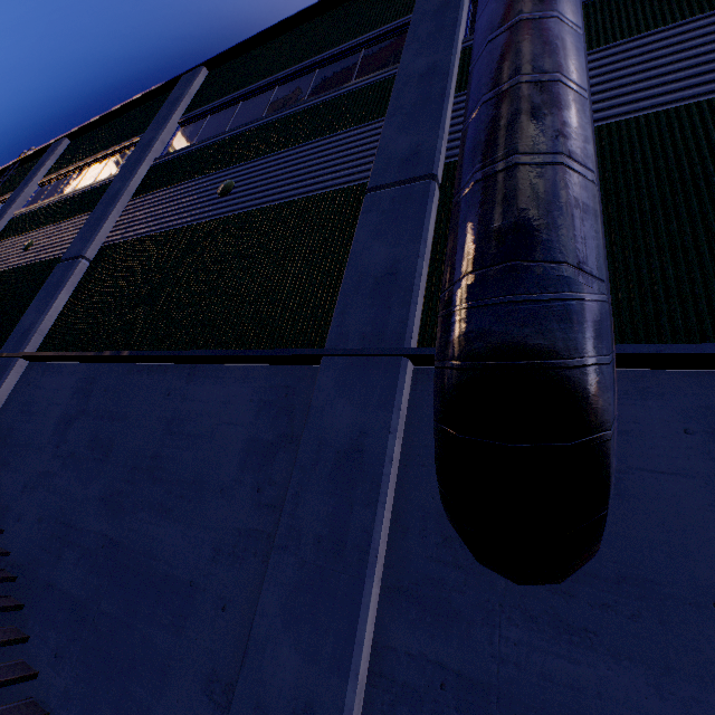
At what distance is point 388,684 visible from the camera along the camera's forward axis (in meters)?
2.55

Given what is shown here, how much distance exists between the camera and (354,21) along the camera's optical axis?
8.19 metres

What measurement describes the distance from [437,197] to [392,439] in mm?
3118

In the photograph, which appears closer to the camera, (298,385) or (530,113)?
(530,113)

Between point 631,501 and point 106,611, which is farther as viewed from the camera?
point 106,611

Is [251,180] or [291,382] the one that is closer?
[291,382]

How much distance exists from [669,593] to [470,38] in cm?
765

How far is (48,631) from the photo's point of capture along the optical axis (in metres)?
3.98

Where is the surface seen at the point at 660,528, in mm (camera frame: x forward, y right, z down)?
(2336, 1982, 1121)

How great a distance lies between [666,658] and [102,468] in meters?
5.94

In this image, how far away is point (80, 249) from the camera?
26.9ft

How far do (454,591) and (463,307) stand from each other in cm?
211

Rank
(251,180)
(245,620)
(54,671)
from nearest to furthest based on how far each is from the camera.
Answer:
(245,620) < (54,671) < (251,180)

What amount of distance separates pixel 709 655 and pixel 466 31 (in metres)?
8.37

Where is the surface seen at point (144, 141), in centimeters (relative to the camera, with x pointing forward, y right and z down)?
(991, -590, -599)

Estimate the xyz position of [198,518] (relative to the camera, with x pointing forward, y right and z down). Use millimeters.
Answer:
(3844, -1712, 1736)

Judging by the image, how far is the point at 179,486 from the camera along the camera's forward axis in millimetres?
4152

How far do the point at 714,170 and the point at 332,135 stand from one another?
5.28 m

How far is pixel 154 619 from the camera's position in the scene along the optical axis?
11.6 feet

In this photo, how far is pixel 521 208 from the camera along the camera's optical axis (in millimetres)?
2025

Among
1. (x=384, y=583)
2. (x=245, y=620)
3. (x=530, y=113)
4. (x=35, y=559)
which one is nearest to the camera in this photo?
(x=530, y=113)

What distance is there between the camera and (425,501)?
300 centimetres

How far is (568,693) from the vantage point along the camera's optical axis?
2.18 metres
